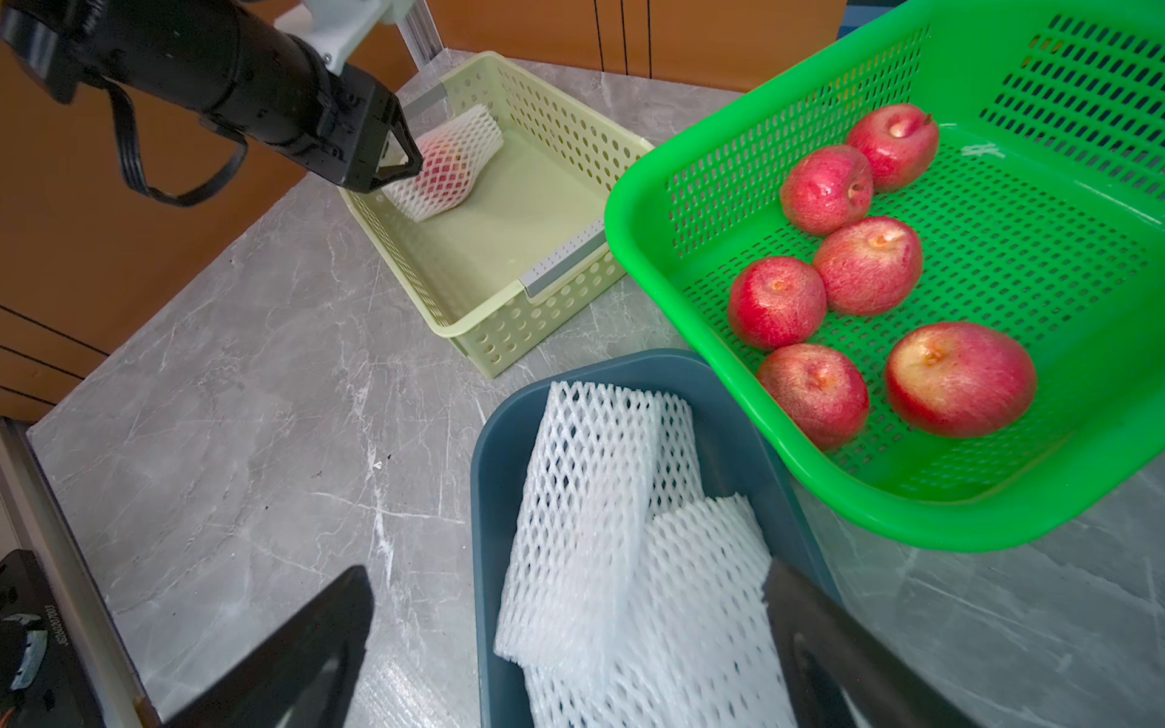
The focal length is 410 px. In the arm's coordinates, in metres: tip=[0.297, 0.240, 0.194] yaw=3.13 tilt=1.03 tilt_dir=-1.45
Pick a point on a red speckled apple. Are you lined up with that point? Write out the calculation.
Red speckled apple: pixel (778, 307)
Going straight down, the gripper lands at: (620, 607)
Offset right in the picture: about 0.107 m
Offset up in the picture: about 0.157 m
Picture right, in the arm's axes = (cos(yaw), sin(yaw)) = (cos(3.13), sin(3.13)) = (-1.000, 0.012)
Picture up, in the arm's axes = (-sin(yaw), cos(yaw)) = (-0.012, -1.000)
Move = offset right * picture right + offset up * picture up = 0.107 * (-1.000, 0.012) + 0.157 * (-0.012, -1.000) = (-0.109, -0.156) m
New position = tip + move = (0.297, 0.240) + (-0.109, -0.156) = (0.188, 0.084) m
Distance to move = sqrt((-0.109)^2 + (-0.156)^2) = 0.190 m
Lined up (within 0.02 m)? 0.190 >= 0.02, so no
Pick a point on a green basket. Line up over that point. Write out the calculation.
Green basket: pixel (1033, 208)
Going straight down, the gripper lands at: (620, 607)
Offset right in the picture: about 0.319 m
Offset up in the picture: about 0.249 m
Picture right, in the arm's axes = (cos(yaw), sin(yaw)) = (cos(3.13), sin(3.13)) = (-1.000, 0.012)
Picture up, in the arm's axes = (-sin(yaw), cos(yaw)) = (-0.012, -1.000)
Move = offset right * picture right + offset up * picture up = 0.319 * (-1.000, 0.012) + 0.249 * (-0.012, -1.000) = (-0.322, -0.245) m
New position = tip + move = (0.297, 0.240) + (-0.322, -0.245) = (-0.025, -0.005) m
Distance to move = sqrt((-0.322)^2 + (-0.245)^2) = 0.405 m
Lined up before moving (within 0.02 m)? 0.405 >= 0.02, so no
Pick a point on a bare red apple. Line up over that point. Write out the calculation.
Bare red apple: pixel (960, 372)
Going straight down, the gripper lands at: (620, 607)
Offset right in the picture: about 0.181 m
Offset up in the picture: about 0.101 m
Picture right, in the arm's axes = (cos(yaw), sin(yaw)) = (cos(3.13), sin(3.13)) = (-1.000, 0.012)
Picture up, in the arm's axes = (-sin(yaw), cos(yaw)) = (-0.012, -1.000)
Move = offset right * picture right + offset up * picture up = 0.181 * (-1.000, 0.012) + 0.101 * (-0.012, -1.000) = (-0.182, -0.099) m
New position = tip + move = (0.297, 0.240) + (-0.182, -0.099) = (0.115, 0.141) m
Distance to move = sqrt((-0.182)^2 + (-0.099)^2) = 0.207 m
Lined up before moving (within 0.02 m)? 0.207 >= 0.02, so no
